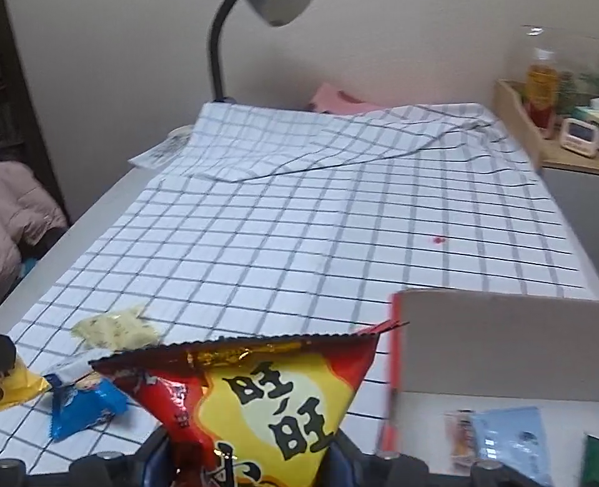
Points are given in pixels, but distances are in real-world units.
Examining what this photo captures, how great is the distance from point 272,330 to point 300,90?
801 millimetres

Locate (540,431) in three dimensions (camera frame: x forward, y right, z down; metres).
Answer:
(0.309, 0.195, 0.137)

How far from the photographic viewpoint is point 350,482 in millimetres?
94

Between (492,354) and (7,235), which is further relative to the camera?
(7,235)

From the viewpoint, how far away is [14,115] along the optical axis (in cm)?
265.7

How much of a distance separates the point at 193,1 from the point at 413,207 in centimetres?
77.0

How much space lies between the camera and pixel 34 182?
1096 mm

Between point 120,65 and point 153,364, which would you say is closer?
point 153,364

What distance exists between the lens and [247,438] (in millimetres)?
108

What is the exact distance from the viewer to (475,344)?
34.8 centimetres

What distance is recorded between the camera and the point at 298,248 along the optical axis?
0.599m

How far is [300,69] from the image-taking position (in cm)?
109.0

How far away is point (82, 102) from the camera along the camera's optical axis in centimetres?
119.1

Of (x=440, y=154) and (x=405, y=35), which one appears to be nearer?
(x=440, y=154)

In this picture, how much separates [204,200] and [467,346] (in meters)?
0.509

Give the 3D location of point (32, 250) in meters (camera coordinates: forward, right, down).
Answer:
(1.112, -0.717, -0.005)

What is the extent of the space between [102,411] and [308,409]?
325 millimetres
